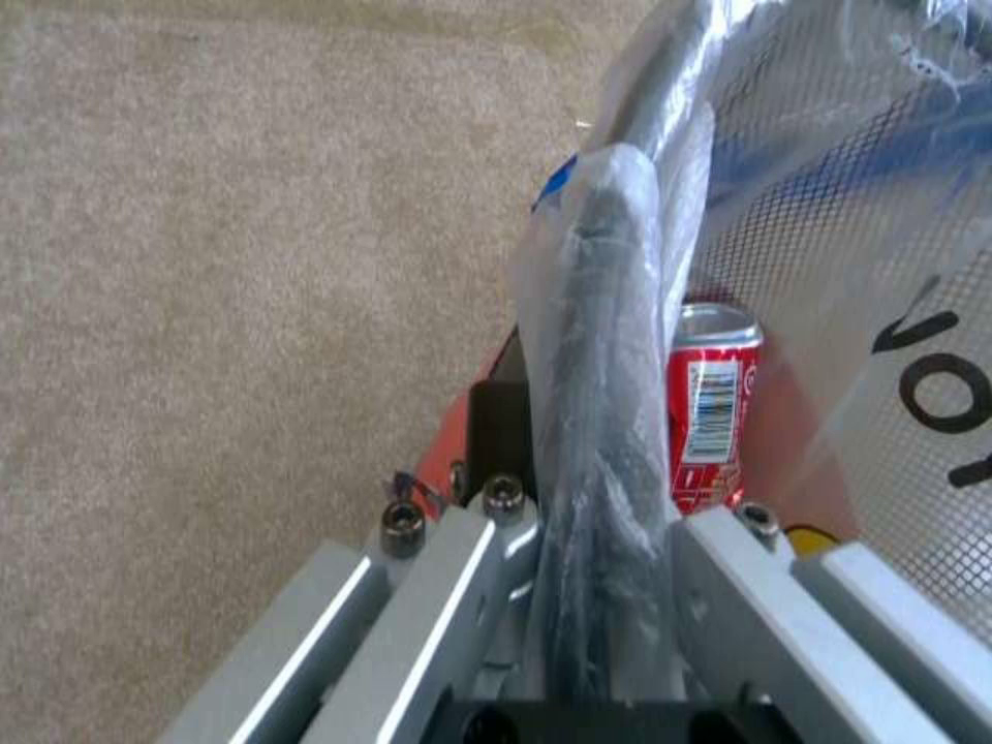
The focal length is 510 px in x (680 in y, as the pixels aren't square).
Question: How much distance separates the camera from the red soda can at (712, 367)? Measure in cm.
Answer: 20.0 cm or so.

